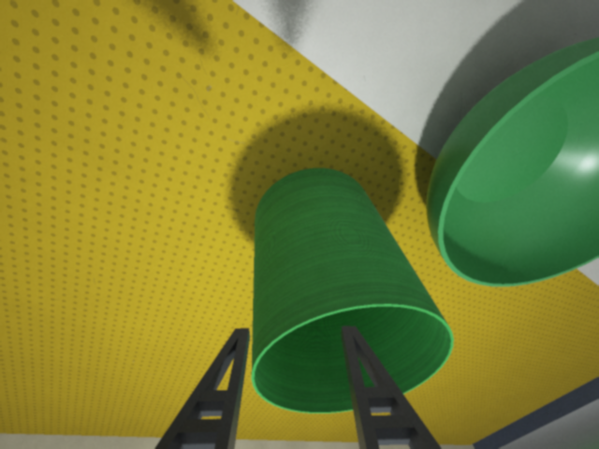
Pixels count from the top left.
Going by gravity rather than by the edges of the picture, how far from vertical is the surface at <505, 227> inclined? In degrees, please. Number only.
49
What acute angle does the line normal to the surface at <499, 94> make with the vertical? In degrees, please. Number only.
76
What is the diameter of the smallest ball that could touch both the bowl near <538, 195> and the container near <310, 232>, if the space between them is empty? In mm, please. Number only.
28
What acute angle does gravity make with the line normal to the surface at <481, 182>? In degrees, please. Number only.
0
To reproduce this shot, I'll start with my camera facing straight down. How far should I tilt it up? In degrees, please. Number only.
38
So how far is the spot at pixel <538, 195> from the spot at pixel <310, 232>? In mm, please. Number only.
237
